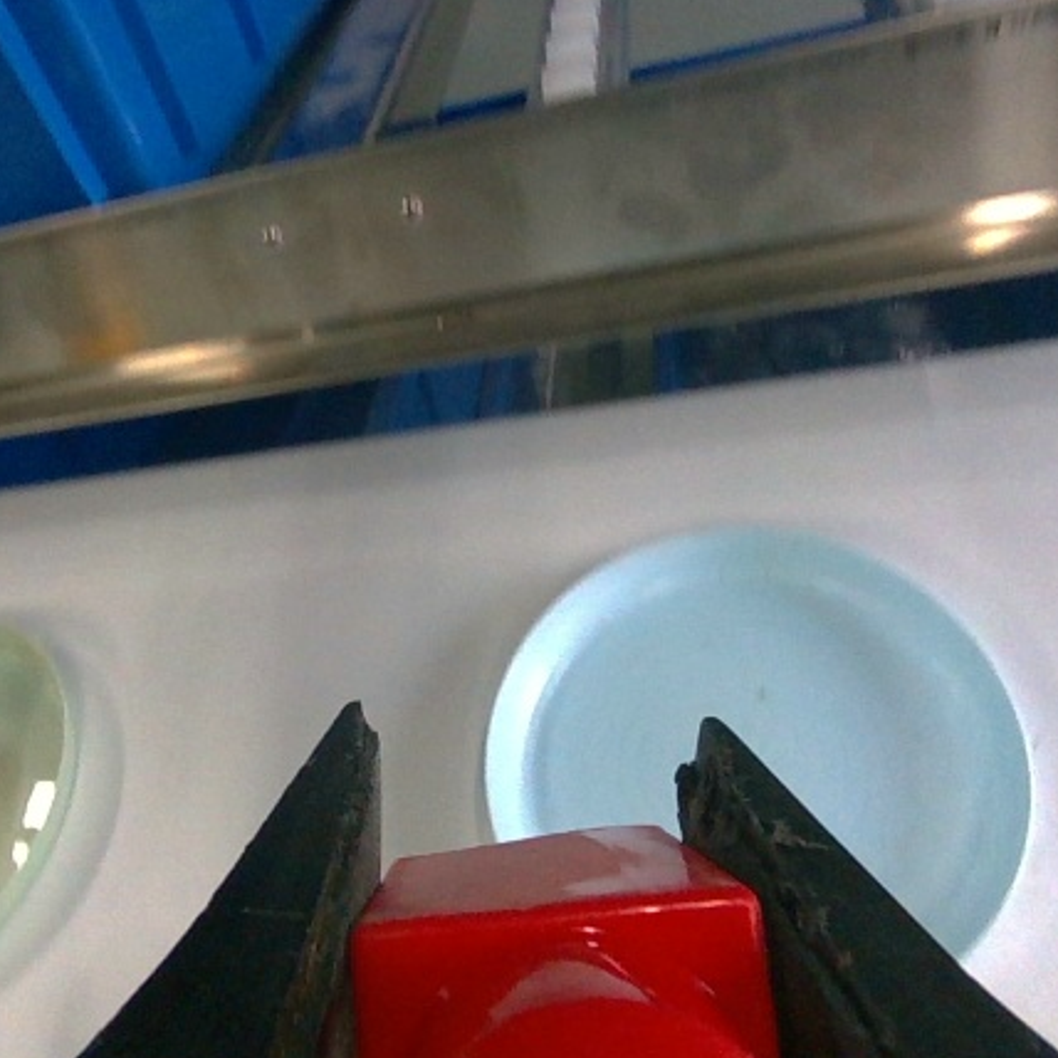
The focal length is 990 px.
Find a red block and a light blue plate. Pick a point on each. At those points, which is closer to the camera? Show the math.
Red block: pixel (569, 955), depth ≈ 7.4 cm
Light blue plate: pixel (819, 695), depth ≈ 36.2 cm
Depths: 7.4 < 36.2
Answer: red block
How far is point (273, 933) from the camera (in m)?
0.07
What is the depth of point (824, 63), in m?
0.30
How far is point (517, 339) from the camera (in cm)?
39.8
